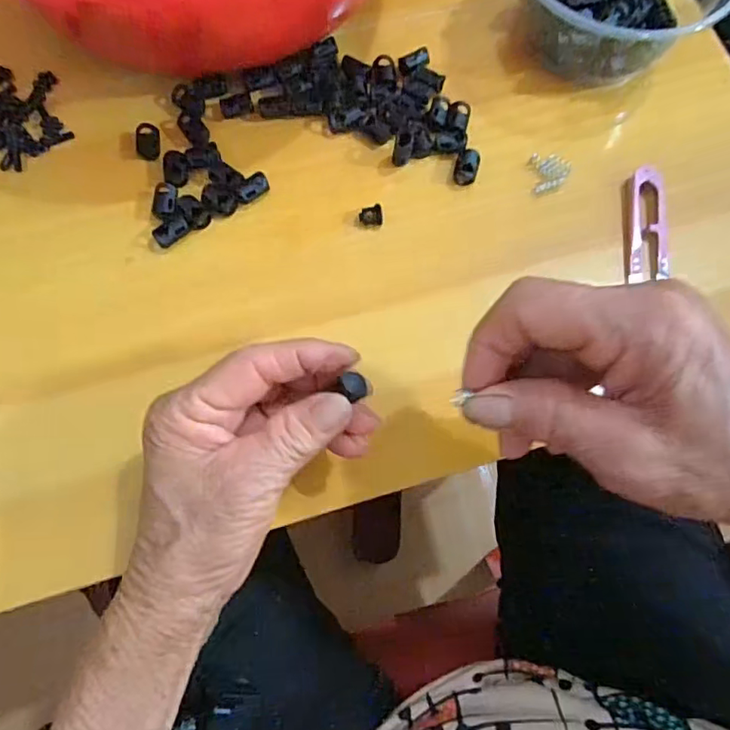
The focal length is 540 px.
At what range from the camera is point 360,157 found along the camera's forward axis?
33.2 centimetres

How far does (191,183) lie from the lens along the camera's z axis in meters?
0.318

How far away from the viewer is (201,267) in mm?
313

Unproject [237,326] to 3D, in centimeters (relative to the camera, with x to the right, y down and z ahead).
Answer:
(-7.4, -2.2, 30.9)

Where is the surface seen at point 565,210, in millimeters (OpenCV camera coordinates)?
(121, -94, 326)

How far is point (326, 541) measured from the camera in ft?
2.314

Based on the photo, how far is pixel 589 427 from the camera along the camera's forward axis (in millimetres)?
180

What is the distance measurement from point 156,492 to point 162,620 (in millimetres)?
49

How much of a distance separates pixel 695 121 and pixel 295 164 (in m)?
0.289

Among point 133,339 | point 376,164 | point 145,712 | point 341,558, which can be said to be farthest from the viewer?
point 341,558

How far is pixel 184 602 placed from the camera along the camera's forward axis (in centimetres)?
21.0

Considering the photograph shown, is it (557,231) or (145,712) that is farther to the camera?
(557,231)

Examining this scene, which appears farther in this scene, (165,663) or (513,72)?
(513,72)

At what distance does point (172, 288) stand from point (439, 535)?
549 millimetres

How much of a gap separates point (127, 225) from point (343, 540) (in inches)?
20.38

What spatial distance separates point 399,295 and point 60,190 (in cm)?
21.2

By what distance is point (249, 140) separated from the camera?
332mm

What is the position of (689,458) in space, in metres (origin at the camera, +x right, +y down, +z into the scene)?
(0.100, 0.029, 0.165)

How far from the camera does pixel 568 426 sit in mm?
184

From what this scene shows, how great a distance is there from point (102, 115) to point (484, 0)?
26.6 cm

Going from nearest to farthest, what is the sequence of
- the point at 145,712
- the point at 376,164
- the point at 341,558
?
1. the point at 145,712
2. the point at 376,164
3. the point at 341,558

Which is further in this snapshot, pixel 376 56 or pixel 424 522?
pixel 424 522

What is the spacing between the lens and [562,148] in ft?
1.110
